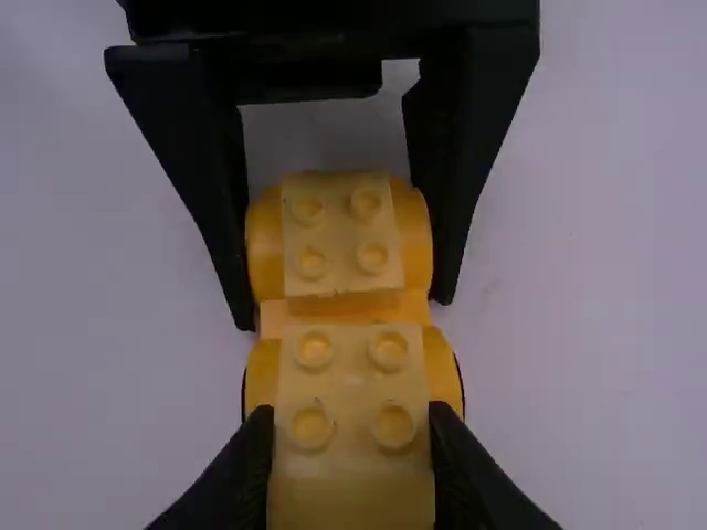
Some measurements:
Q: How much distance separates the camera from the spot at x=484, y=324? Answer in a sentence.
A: It's about 15 centimetres away.
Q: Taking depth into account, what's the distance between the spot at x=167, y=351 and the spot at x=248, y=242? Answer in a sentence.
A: I get 5 centimetres.
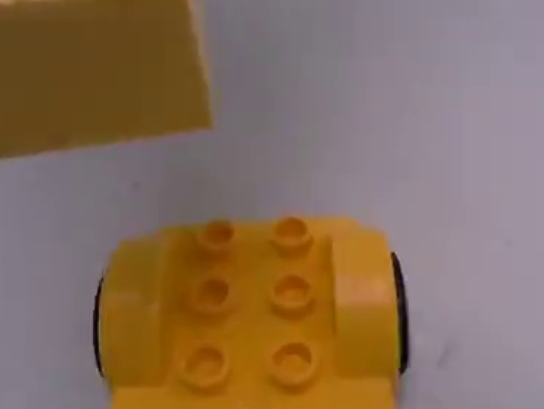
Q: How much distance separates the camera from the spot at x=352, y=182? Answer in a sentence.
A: It's about 17 centimetres away.
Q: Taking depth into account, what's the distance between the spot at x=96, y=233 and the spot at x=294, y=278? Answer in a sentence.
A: I get 8 centimetres.
